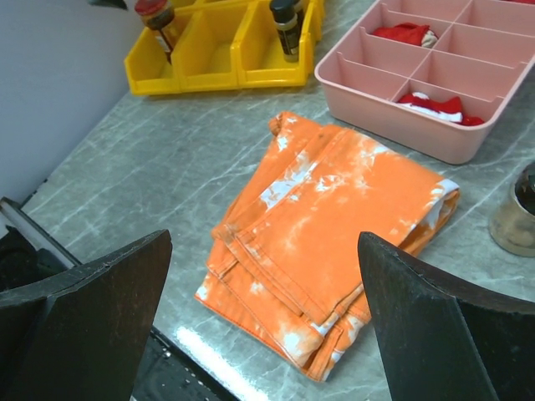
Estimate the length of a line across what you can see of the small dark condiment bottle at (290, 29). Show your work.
True span ≈ 3.7 cm
Edges: (278, 32), (299, 27)
Apparent span = sqrt((299 - 278)^2 + (32 - 27)^2) = 22 px
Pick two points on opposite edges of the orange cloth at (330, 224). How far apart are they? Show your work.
True span ≈ 27.9 cm
Edges: (266, 344), (375, 141)
Apparent span = sqrt((375 - 266)^2 + (344 - 141)^2) = 230 px
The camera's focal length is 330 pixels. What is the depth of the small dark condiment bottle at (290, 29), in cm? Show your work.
Depth = focal length * true span / apparent span = 330 * 3.7 / 22 = 55.5 cm
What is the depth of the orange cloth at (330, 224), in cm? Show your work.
Depth = focal length * true span / apparent span = 330 * 27.9 / 230 = 40.0 cm
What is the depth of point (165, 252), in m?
0.144
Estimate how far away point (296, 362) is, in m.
0.322
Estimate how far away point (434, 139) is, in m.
0.399
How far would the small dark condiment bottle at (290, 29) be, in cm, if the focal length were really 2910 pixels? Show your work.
Depth = focal length * true span / apparent span = 2910 * 3.7 / 22 = 489.4 cm
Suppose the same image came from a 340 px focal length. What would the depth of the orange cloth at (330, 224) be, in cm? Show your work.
Depth = focal length * true span / apparent span = 340 * 27.9 / 230 = 41.2 cm
